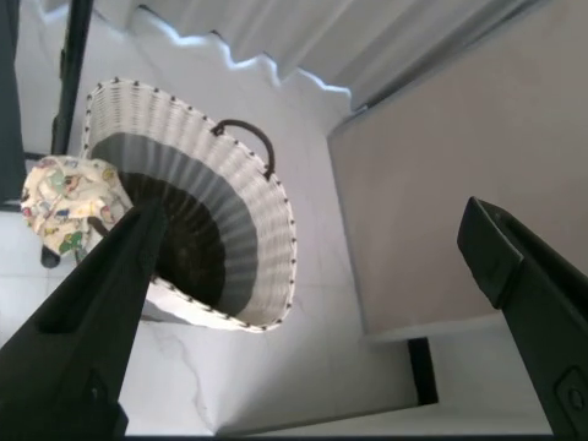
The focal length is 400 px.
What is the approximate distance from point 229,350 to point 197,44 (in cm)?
106.2

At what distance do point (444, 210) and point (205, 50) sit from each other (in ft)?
3.29

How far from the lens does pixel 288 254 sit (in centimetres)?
82.2

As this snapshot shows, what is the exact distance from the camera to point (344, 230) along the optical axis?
1537mm

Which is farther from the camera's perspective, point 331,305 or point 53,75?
point 331,305

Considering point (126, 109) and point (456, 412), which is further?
point (456, 412)

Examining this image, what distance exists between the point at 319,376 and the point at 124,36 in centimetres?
126.3

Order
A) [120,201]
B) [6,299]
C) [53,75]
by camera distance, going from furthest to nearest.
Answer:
[53,75]
[6,299]
[120,201]

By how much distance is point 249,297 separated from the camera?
0.89 meters

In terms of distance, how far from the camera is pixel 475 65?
1.21 meters

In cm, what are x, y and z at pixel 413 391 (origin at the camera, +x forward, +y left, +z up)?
(149.2, -44.7, -64.0)

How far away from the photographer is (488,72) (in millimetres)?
1175

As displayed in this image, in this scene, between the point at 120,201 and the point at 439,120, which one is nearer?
the point at 120,201

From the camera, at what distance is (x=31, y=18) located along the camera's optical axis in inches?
43.39

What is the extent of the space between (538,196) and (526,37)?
0.45m

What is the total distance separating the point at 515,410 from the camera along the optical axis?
119.5cm

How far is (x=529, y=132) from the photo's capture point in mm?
1073

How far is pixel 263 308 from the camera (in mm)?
819

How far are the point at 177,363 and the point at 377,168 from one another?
3.059 ft

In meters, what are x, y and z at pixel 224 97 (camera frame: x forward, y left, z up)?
(1.424, 0.249, 0.444)

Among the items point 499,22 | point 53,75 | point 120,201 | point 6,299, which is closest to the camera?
point 120,201

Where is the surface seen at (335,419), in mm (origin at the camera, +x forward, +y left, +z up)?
(1264, -131, -635)

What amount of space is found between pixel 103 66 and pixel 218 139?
0.62m
